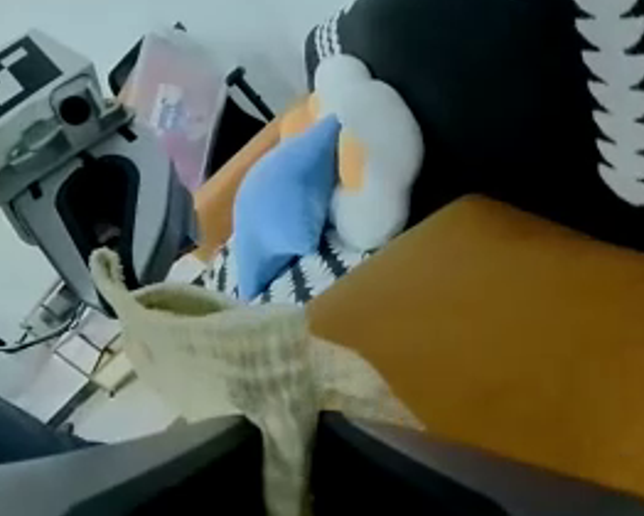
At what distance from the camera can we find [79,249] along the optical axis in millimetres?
166

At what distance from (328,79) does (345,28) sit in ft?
0.308

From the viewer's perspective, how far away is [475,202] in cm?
33.8

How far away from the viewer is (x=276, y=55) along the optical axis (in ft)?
5.014

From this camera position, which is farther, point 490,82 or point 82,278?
point 490,82

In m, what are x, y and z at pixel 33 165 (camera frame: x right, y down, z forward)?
(-0.166, -0.052, 0.177)

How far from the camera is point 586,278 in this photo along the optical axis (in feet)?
0.613

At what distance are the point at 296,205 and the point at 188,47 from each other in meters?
1.169

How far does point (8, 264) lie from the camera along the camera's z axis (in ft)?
6.499

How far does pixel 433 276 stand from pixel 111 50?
1936 millimetres

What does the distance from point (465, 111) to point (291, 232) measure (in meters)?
0.343

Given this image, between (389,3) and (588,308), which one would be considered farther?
(389,3)

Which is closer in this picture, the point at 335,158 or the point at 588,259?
the point at 588,259

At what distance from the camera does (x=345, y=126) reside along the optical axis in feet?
1.749

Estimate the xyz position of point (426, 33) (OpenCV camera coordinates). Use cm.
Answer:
(10.3, -21.6, 31.9)

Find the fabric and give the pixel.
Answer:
(217,350)

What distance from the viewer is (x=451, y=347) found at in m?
0.217

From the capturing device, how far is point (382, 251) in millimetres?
344
